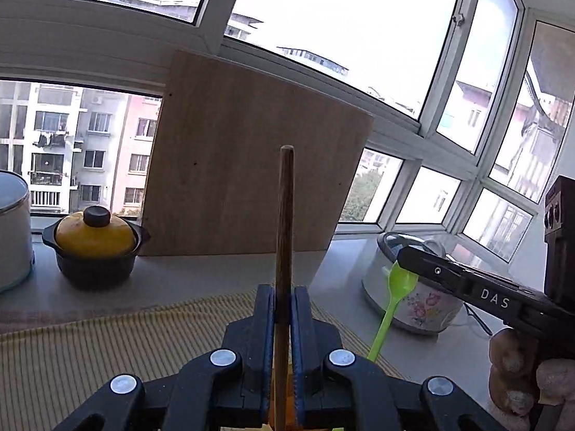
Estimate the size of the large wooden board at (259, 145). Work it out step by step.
Physical size ≈ 41.4 cm
Edge pixels: (236, 254), (275, 77)
Size in pixels = √((275 - 236)² + (254 - 77)²) = 181 px
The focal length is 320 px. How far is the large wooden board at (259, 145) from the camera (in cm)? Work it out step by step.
Depth = focal length · physical size / size in pixels = 320 · 41.4 / 181 = 73.2 cm
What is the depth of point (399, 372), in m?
0.536
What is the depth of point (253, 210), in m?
0.740
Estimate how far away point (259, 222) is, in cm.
76.5
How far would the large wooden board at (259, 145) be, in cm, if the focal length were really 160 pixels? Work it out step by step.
Depth = focal length · physical size / size in pixels = 160 · 41.4 / 181 = 36.6 cm
